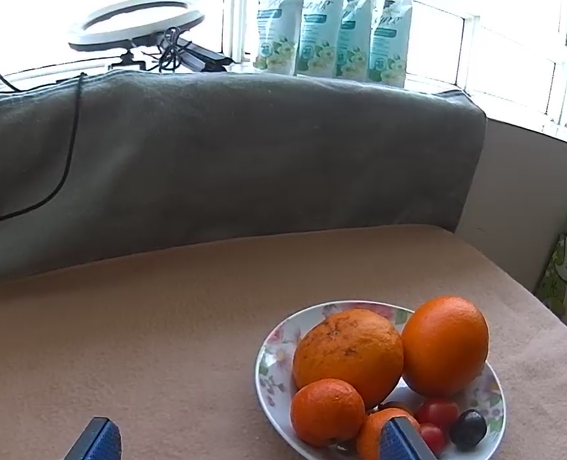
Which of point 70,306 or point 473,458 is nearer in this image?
point 473,458

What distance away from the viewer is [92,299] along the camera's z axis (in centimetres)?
33.9

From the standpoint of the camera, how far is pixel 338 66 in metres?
0.608

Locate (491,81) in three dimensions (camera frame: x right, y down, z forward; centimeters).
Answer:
(86.2, -66.2, 144.4)

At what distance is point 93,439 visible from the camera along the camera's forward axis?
0.085 metres

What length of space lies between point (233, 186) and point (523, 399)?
1.096 ft

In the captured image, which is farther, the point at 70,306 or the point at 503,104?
the point at 503,104

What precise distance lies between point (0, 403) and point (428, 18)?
1.565 metres

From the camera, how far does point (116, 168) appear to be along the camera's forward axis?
0.337 meters

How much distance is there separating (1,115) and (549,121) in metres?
2.122

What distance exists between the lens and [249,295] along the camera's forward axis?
0.369 m

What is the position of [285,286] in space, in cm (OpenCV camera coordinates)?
(0.2, 5.5, 38.6)

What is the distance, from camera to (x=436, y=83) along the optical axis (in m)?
1.359

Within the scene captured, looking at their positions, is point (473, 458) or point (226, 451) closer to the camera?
point (473, 458)

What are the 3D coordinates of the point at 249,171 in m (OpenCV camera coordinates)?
(-0.033, -0.059, 0.402)

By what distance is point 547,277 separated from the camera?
72.5 centimetres

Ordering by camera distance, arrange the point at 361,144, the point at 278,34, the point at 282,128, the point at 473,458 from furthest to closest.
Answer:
the point at 278,34 > the point at 361,144 > the point at 282,128 > the point at 473,458

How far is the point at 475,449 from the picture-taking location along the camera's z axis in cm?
20.0

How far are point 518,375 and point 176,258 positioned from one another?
34.9cm

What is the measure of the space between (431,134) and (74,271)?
437 millimetres

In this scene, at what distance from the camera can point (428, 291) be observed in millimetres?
406

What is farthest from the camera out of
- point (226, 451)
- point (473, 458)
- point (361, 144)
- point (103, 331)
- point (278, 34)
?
point (278, 34)

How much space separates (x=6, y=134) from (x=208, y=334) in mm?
255
